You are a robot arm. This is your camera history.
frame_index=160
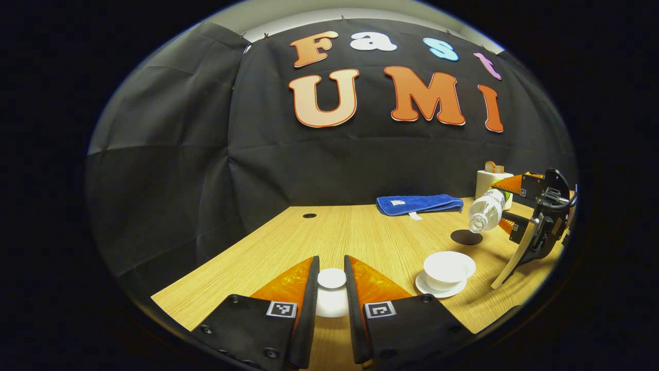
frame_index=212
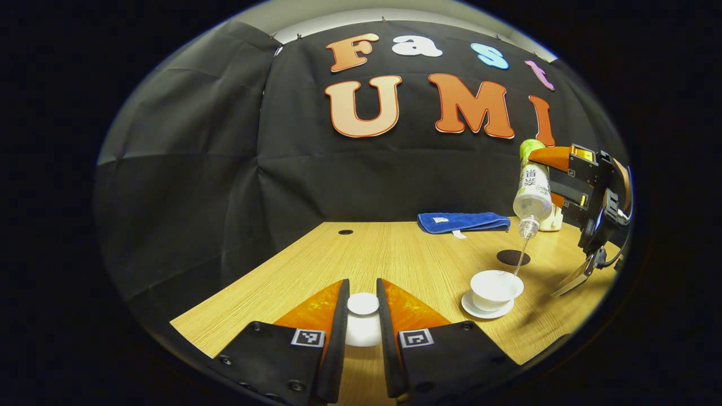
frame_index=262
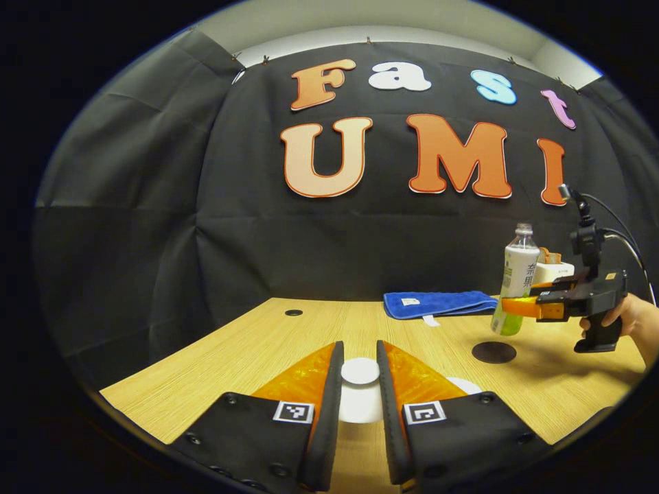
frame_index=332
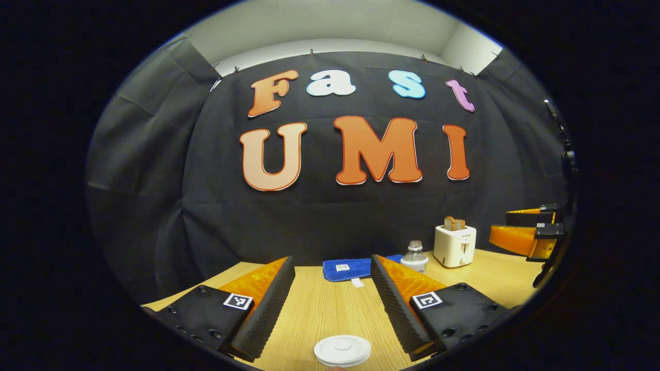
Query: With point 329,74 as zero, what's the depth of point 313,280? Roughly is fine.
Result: Around -11 centimetres, I think.
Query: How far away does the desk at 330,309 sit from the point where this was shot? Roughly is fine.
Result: That's 33 centimetres.
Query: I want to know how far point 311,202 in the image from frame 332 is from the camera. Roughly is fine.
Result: About 62 centimetres from the camera.
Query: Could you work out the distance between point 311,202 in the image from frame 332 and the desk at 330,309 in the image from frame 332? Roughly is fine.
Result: I'd say 43 centimetres.
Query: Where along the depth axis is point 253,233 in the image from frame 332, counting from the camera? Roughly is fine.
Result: Roughly 62 centimetres.
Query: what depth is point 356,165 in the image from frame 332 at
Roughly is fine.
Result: Depth: 61 centimetres.
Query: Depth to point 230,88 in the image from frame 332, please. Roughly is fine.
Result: 61 centimetres, roughly.
